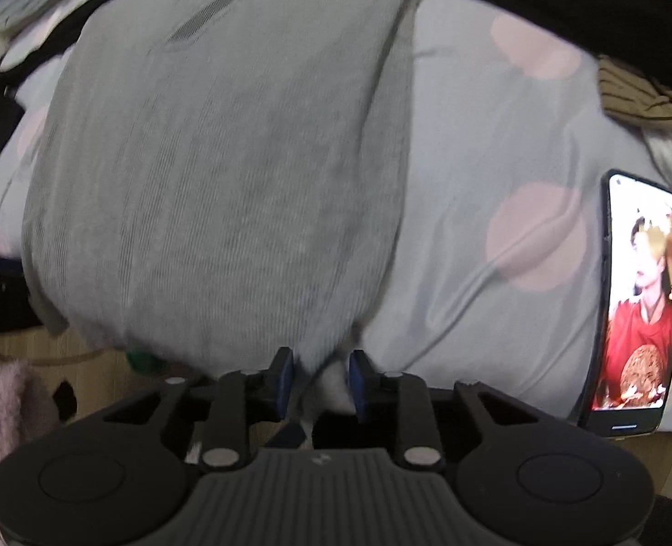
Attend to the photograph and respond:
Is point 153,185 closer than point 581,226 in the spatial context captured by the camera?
No

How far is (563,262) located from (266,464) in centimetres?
17.4

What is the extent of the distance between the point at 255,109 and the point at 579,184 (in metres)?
0.197

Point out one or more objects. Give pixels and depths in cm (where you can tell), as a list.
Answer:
- lit phone (640,298)
- wooden floor (86,372): 77.0 cm
- garment (219,189): 18.5 cm

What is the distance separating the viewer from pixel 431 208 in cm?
17.0

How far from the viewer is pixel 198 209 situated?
0.608 feet

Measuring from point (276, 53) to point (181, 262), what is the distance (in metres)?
0.149

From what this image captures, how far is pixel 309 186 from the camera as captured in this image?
0.177 meters

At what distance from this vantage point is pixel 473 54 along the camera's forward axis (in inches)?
6.94

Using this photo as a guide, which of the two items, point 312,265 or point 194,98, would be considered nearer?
point 312,265

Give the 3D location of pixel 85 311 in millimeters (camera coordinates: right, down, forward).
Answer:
(-184, 28, 204)

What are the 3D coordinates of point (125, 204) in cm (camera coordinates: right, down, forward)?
(-13.9, -4.6, 19.5)

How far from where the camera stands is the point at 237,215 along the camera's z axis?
181 millimetres

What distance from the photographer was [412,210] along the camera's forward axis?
0.171m

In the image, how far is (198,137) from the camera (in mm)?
191

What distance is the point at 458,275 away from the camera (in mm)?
164

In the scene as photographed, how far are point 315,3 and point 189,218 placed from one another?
7.13 inches

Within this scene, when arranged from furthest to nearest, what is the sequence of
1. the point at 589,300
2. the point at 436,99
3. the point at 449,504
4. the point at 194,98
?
1. the point at 194,98
2. the point at 436,99
3. the point at 589,300
4. the point at 449,504
